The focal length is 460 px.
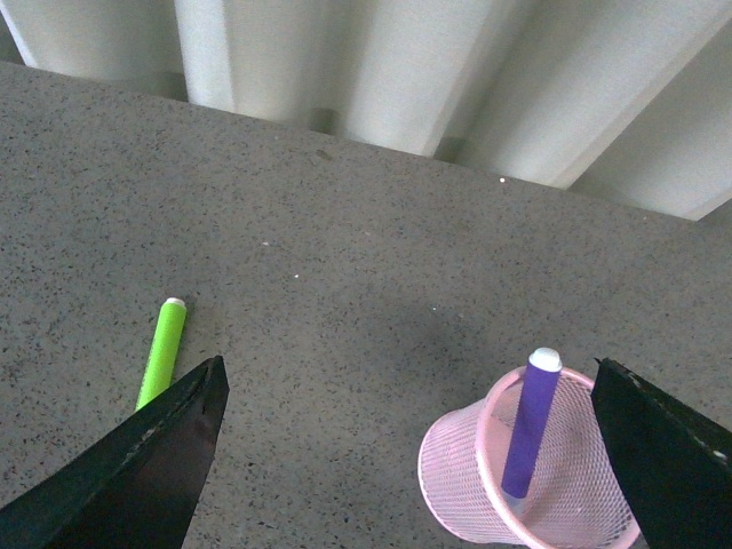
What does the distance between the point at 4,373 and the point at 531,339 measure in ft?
1.16

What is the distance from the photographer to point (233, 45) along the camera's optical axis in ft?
1.11

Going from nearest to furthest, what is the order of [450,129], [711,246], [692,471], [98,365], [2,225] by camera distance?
[692,471], [98,365], [2,225], [450,129], [711,246]

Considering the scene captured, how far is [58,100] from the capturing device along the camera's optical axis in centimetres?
36.8

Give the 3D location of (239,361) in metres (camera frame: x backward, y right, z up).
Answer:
(-0.297, -0.082, -0.053)

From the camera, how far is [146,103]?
0.39m

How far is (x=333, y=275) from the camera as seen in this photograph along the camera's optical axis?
1.134 ft

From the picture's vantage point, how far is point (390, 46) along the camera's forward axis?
0.35 metres

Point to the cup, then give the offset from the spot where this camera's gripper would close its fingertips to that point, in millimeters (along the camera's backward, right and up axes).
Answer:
(458, 482), offset (-130, 38, -81)

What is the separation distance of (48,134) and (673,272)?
22.03 inches

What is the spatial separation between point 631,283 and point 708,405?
0.381 feet

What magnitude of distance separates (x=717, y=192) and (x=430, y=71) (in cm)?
31.8

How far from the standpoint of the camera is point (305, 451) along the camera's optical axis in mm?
279

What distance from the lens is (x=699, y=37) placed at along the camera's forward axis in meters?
0.31

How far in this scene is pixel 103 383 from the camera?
0.27 meters

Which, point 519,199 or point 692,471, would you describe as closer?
point 692,471

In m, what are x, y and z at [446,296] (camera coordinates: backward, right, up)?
(-0.360, 0.063, -0.012)

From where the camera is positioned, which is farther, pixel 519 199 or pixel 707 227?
pixel 707 227

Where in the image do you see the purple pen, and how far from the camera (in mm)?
[528,432], 226 mm
